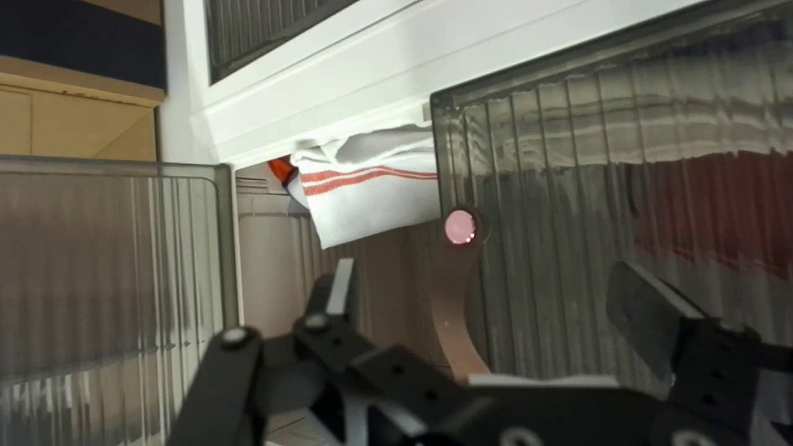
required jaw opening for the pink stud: 1.3 centimeters
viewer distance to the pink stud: 19.8 centimeters
